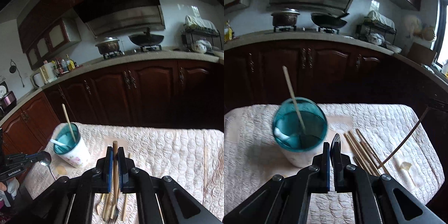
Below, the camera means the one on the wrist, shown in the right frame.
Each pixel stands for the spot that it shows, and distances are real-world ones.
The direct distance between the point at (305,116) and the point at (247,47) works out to 0.74m.
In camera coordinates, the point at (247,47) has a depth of 0.52m.
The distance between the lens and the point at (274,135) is 0.20m.
